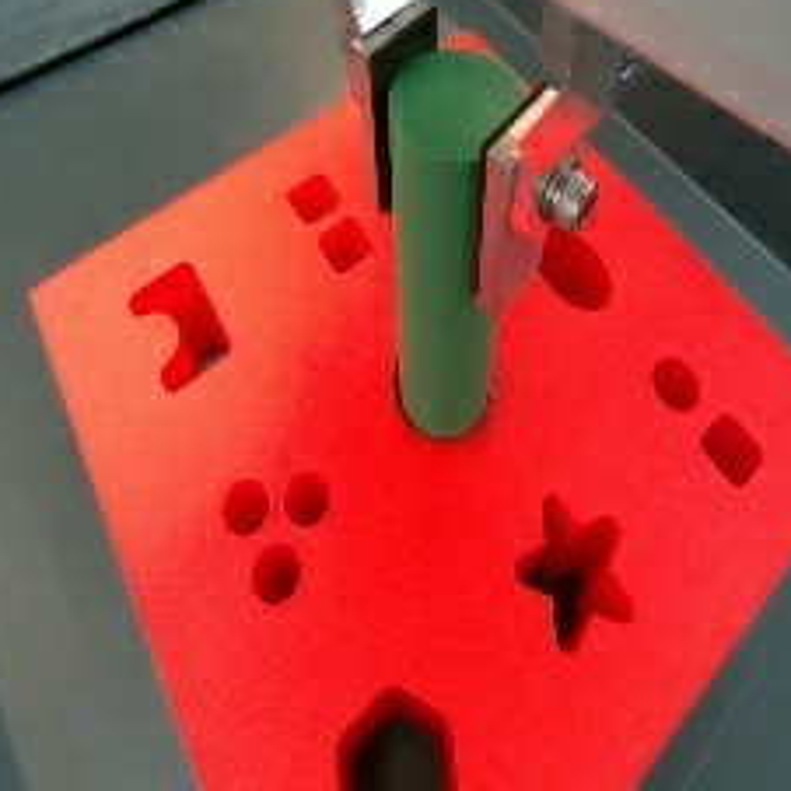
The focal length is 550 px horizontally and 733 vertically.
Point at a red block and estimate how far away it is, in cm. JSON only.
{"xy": [306, 572], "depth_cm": 17.0}
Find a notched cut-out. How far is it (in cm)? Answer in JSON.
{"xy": [176, 295], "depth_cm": 22.4}
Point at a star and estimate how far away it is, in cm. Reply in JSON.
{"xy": [572, 568], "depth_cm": 20.1}
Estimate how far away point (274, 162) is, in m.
0.243
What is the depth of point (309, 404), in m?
0.194
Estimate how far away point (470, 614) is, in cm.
16.6
